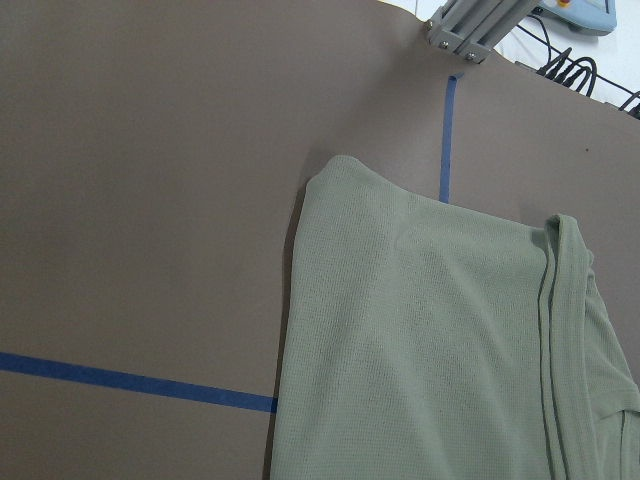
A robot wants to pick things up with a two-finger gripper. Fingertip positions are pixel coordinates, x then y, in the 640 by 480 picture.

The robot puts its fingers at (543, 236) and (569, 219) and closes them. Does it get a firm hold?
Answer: Yes

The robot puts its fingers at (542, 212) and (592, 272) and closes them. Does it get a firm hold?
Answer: Yes

